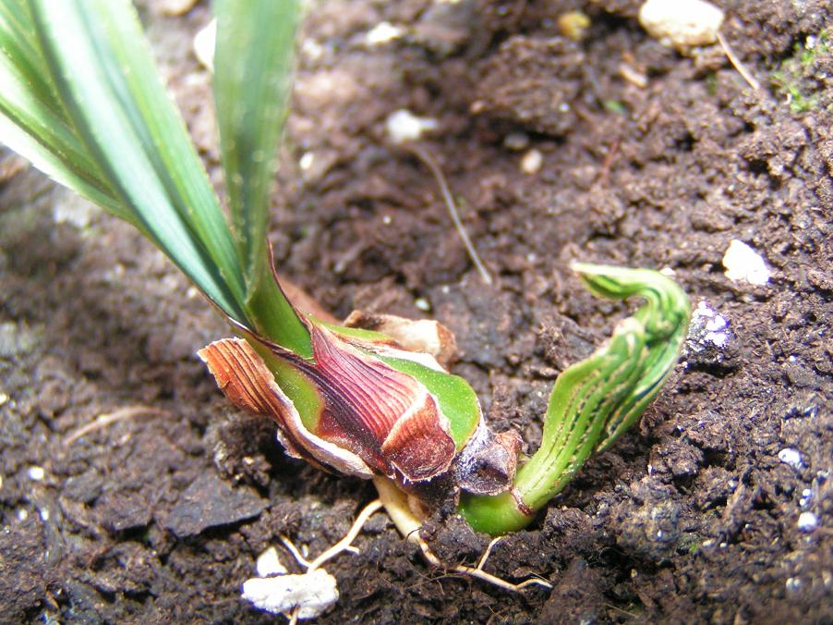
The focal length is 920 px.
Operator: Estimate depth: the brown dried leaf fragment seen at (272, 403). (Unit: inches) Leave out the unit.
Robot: 2.7
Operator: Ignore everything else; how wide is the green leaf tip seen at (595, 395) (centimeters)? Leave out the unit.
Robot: 0.6
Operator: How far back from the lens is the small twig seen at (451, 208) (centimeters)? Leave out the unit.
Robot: 9.4
